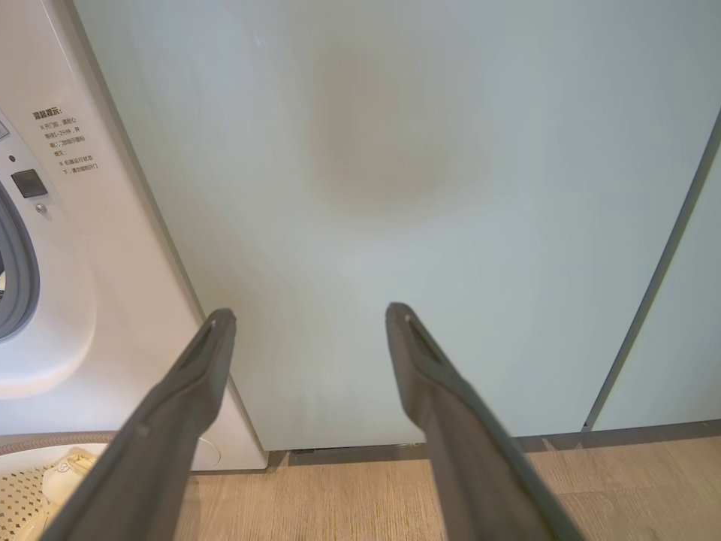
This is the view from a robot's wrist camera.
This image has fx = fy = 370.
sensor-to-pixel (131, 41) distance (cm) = 20.5
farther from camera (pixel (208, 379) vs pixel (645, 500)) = pixel (645, 500)
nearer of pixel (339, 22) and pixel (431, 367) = pixel (431, 367)
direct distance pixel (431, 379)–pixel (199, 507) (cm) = 58.9
